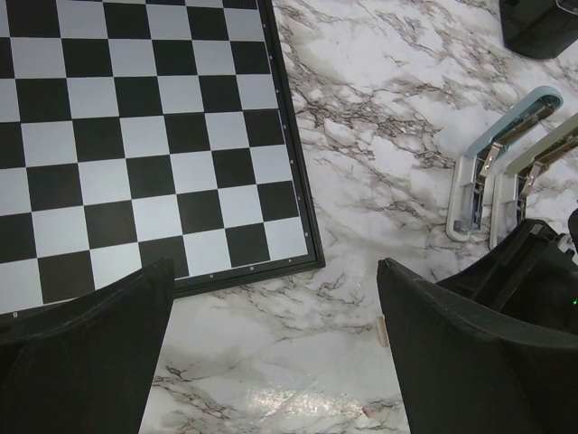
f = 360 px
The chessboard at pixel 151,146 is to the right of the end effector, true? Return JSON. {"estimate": false}
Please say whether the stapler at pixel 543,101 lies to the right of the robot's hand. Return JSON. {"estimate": true}
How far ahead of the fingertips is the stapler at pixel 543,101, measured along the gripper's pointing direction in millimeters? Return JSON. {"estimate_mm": 227}
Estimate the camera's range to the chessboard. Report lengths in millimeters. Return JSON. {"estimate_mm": 301}
